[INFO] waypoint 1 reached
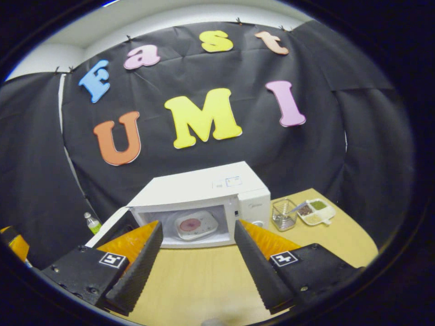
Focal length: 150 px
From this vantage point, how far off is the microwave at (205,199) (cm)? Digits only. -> 36
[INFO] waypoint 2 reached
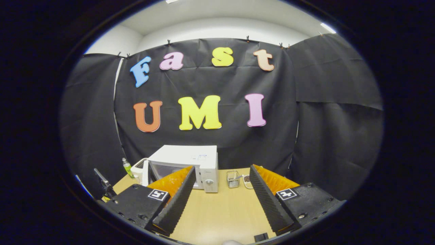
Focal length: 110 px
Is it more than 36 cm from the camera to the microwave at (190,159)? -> yes
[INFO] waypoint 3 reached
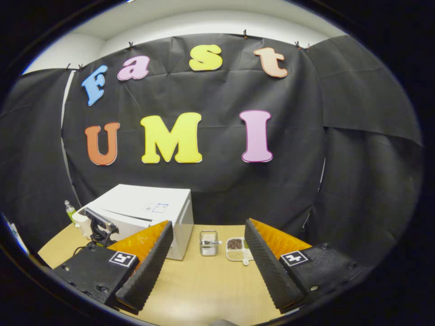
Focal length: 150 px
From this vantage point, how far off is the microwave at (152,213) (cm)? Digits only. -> 44
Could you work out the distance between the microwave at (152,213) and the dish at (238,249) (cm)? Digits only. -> 40
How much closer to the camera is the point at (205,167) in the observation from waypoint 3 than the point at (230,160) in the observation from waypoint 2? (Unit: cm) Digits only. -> 16
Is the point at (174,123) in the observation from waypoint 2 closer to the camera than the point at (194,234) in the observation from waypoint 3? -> no
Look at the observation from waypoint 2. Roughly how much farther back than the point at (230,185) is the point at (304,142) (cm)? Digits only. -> 17
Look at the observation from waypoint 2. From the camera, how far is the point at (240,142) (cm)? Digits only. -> 89
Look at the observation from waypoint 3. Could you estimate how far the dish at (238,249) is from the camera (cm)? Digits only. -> 52
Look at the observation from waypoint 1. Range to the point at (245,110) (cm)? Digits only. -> 69
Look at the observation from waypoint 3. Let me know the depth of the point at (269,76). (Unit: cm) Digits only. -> 63
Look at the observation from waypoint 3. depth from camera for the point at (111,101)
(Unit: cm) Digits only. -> 64
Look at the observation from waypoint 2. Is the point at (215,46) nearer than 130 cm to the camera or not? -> yes
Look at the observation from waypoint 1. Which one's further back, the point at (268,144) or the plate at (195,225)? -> point at (268,144)
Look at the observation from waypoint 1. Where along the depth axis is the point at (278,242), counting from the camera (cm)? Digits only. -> 10
